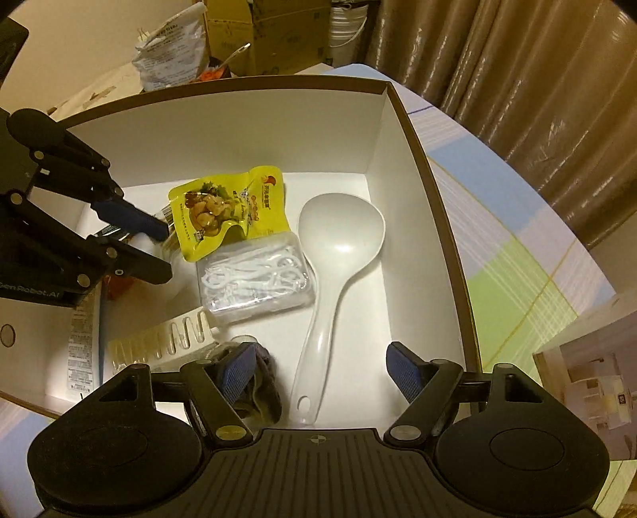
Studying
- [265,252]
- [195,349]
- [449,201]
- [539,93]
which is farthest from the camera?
[539,93]

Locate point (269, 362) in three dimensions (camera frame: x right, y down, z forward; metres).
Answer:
(-0.035, 0.068, 0.217)

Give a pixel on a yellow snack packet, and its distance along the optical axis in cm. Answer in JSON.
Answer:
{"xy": [223, 210], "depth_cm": 23.7}

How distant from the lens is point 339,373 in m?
0.220

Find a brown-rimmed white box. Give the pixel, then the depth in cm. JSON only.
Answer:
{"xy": [433, 191], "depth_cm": 15.9}

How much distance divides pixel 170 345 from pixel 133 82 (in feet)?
4.301

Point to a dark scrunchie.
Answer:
(264, 389)

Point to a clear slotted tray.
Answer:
[167,334]

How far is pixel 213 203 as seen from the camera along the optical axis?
240mm

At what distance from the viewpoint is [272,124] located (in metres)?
0.234

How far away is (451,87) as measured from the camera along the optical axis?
1.006 metres

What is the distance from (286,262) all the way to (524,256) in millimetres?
265

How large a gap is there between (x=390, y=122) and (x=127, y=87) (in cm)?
126.5

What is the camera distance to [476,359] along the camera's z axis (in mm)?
116

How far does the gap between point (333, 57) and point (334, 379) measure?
4.469ft

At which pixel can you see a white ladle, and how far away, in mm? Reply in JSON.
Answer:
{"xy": [339, 238], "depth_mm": 247}

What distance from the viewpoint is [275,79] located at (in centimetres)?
19.5

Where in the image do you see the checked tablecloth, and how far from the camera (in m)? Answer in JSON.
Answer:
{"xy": [517, 259], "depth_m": 0.277}

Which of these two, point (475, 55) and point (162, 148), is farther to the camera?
point (475, 55)

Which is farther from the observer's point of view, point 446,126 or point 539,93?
point 539,93

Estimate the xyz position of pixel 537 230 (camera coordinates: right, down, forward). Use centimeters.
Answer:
(27.9, -5.3, 29.8)

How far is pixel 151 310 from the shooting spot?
232 mm

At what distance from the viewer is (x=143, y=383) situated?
7.0 cm
